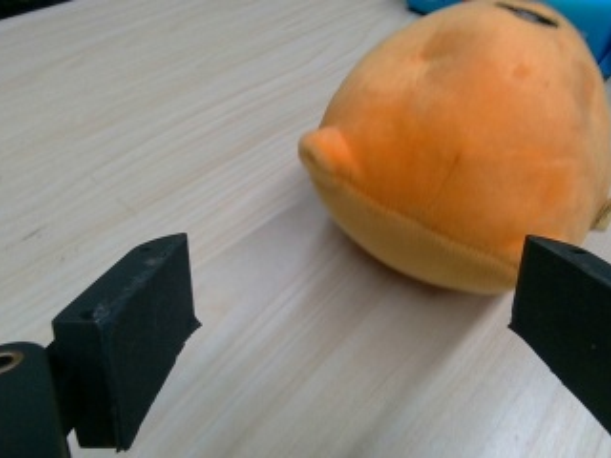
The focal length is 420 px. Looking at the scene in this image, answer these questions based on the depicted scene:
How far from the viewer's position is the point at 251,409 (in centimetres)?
16.8

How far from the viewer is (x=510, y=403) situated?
17.1cm

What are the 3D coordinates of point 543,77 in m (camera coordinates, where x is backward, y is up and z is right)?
(-0.138, 0.052, 0.081)

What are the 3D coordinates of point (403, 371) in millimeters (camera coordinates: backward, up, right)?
(-179, -62, 43)

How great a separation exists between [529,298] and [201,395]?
133 mm

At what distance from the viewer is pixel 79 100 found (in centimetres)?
30.0

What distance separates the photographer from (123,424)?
0.068 metres

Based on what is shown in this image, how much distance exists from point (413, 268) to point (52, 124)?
25.6cm

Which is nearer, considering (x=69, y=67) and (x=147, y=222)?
(x=147, y=222)

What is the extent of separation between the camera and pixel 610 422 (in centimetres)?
7.0

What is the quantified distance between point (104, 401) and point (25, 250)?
7.31 inches

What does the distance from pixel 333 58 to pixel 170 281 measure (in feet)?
1.019

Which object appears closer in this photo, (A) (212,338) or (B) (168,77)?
(A) (212,338)

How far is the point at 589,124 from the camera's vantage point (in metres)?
0.149

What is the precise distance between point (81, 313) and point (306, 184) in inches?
7.63

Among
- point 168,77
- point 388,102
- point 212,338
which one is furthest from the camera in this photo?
point 168,77

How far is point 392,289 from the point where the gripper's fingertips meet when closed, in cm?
10.0

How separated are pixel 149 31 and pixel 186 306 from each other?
1.163ft

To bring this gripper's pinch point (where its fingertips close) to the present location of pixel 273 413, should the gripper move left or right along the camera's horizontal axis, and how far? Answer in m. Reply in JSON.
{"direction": "left", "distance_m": 0.025}

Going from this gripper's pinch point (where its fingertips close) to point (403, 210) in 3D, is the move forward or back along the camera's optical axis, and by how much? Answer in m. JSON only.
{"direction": "forward", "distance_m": 0.031}

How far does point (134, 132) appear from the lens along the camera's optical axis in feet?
0.913

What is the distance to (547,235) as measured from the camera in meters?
0.141

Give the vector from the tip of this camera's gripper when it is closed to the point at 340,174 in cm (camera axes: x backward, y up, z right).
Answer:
(-3.4, 2.7, 0.0)

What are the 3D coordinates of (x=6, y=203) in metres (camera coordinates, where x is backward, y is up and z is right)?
(-0.235, 0.015, -0.167)

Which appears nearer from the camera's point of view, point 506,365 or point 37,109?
point 506,365

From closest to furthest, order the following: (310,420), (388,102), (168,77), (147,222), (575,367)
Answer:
(575,367) < (388,102) < (310,420) < (147,222) < (168,77)

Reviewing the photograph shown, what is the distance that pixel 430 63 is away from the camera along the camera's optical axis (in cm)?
14.5
